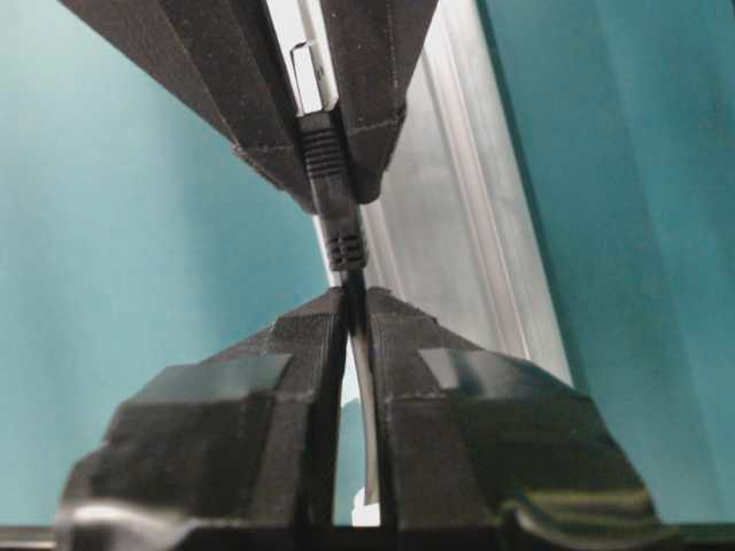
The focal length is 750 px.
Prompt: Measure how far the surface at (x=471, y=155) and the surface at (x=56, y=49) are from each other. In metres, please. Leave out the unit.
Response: 0.138

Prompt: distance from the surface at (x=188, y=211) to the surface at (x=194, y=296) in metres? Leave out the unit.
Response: 0.027

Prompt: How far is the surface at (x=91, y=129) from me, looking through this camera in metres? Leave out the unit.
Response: 0.240

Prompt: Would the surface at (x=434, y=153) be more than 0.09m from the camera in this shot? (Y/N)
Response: Y.

